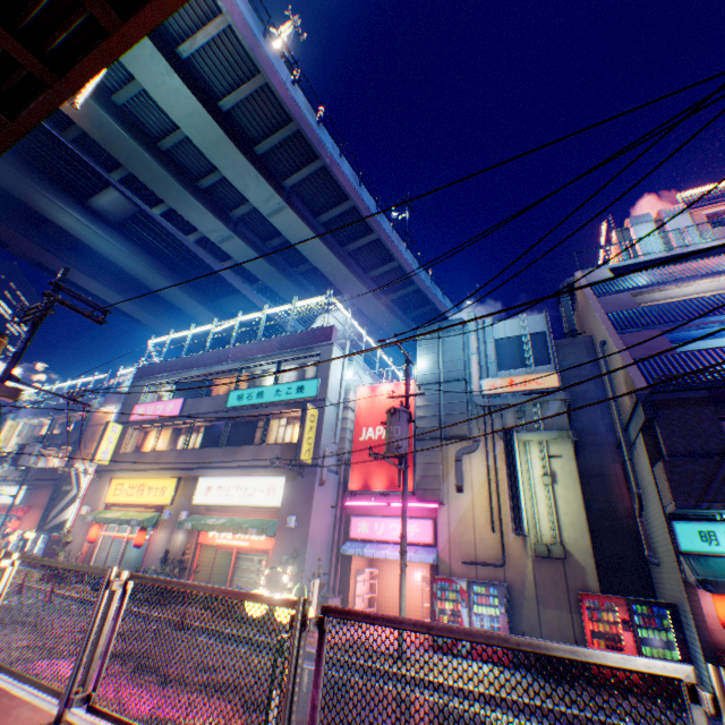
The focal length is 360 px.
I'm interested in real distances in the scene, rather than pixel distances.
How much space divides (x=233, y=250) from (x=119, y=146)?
931 centimetres

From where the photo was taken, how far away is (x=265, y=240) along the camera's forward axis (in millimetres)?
29734

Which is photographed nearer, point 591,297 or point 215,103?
point 591,297

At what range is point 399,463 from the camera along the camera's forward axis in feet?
41.9

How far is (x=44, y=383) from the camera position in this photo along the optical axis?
3115 inches

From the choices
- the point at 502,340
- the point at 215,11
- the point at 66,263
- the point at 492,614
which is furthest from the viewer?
the point at 66,263

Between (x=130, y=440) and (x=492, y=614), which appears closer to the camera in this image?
(x=492, y=614)

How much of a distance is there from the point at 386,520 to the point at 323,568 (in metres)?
3.15

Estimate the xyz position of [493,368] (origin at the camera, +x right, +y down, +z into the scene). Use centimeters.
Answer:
(559, 27, 1549)

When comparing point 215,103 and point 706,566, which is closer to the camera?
point 706,566

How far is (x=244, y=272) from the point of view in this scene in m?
33.8

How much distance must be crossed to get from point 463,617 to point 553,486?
5.29 metres

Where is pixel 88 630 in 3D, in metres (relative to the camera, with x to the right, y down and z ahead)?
(-2.75, 2.69, 3.64)

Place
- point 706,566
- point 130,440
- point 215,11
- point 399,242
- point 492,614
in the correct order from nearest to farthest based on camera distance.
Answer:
point 706,566 < point 492,614 < point 215,11 < point 130,440 < point 399,242

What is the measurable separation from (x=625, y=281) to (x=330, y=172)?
59.8ft

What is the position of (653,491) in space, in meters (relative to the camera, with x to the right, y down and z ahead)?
(8.39, 3.71, 10.46)

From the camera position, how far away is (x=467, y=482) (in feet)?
46.4

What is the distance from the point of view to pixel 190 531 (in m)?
17.2

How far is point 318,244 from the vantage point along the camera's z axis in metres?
27.6

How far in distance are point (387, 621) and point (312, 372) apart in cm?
1637

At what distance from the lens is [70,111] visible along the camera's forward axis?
2019cm

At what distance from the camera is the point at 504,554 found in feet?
41.2

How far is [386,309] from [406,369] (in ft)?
68.3
